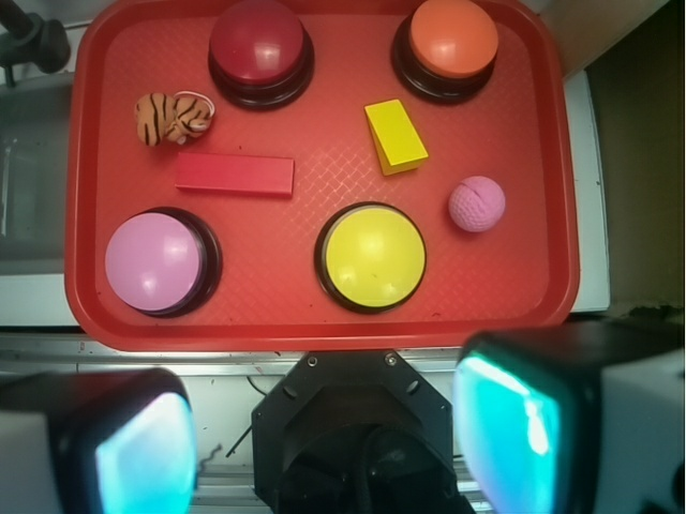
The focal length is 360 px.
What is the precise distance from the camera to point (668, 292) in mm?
246

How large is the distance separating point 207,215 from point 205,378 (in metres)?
0.135

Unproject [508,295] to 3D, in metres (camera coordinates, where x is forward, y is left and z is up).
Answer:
(0.291, -0.153, -0.028)

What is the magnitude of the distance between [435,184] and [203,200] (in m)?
0.194

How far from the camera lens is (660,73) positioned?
235 millimetres

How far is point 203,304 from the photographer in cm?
28.4

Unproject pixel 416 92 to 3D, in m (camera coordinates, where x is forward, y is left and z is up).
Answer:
(0.292, -0.076, 0.143)

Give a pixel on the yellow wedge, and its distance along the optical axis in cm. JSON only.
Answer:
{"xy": [393, 135], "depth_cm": 27.5}

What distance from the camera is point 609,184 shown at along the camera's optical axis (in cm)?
29.7

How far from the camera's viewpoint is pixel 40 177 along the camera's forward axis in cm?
30.5

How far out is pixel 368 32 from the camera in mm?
299

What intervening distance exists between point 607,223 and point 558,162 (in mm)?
76

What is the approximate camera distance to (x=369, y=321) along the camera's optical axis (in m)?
0.288

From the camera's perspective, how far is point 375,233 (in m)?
0.257

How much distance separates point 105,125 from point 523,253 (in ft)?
1.234
